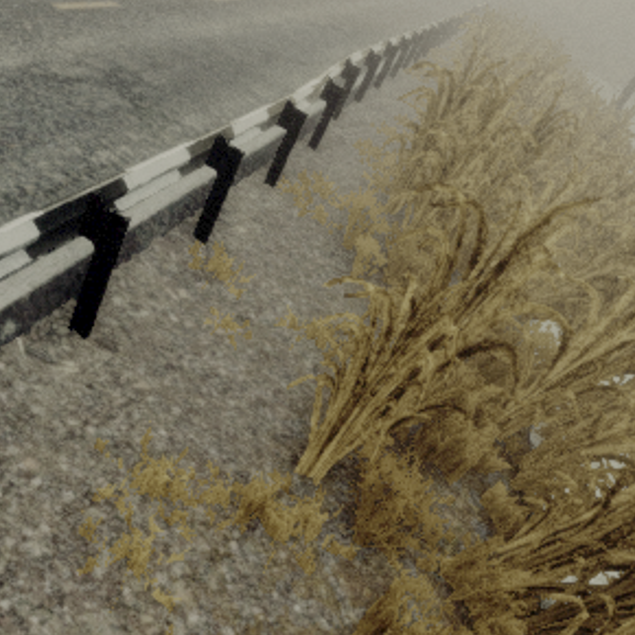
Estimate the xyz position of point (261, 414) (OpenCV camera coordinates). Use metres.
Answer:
(-0.39, 0.63, 4.61)

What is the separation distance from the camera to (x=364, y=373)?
4099mm

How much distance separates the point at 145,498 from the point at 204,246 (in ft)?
9.53

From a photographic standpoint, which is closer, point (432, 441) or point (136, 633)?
point (136, 633)

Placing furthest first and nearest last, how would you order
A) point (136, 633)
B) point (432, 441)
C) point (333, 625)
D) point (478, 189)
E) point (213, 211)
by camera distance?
point (478, 189), point (213, 211), point (432, 441), point (333, 625), point (136, 633)

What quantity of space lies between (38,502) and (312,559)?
1.42 m

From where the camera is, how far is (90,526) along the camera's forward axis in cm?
320

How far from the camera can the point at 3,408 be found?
3592 millimetres

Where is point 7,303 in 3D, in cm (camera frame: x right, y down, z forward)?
(-192, -8, 407)

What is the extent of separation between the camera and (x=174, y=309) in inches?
201

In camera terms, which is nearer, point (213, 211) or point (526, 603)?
point (526, 603)

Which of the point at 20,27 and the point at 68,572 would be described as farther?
the point at 20,27

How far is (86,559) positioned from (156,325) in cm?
200

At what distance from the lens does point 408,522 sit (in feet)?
12.7

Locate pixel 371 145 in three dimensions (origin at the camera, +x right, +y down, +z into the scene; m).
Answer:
(0.74, -2.62, 10.79)

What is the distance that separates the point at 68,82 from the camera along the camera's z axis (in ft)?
23.6

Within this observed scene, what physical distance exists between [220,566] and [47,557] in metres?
0.86

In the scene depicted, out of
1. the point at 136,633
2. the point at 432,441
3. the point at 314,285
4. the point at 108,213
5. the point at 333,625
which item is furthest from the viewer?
the point at 314,285

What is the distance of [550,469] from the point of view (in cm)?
570

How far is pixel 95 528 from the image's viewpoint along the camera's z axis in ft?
10.5

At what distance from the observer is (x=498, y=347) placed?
4325 millimetres

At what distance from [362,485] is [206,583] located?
0.97 metres
